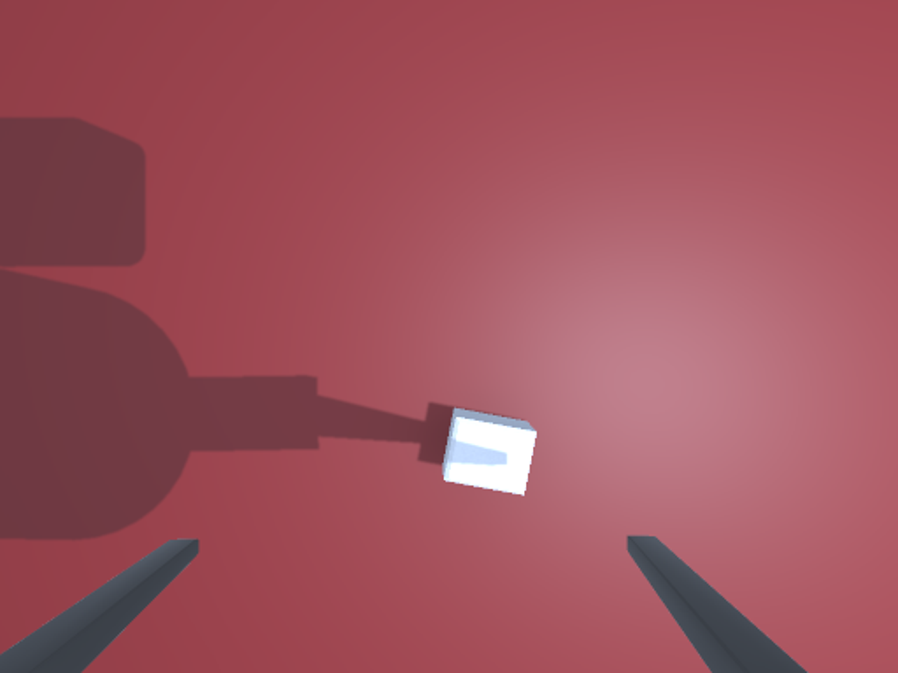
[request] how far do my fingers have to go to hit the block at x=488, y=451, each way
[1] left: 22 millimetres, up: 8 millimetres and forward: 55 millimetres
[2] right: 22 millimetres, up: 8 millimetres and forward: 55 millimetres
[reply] 2
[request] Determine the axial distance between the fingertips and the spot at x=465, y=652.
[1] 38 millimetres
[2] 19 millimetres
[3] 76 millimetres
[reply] 3
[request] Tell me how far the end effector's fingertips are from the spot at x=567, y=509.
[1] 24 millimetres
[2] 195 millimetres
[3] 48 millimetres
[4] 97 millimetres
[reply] 4
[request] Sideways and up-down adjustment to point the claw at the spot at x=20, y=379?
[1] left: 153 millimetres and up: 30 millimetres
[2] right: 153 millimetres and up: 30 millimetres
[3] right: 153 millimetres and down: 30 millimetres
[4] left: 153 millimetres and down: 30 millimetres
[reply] 1
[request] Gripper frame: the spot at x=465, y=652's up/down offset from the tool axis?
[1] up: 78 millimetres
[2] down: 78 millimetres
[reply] 2
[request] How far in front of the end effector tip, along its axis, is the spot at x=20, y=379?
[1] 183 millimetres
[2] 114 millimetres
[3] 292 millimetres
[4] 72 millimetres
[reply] 4
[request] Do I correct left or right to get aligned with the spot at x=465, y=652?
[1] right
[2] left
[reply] 1
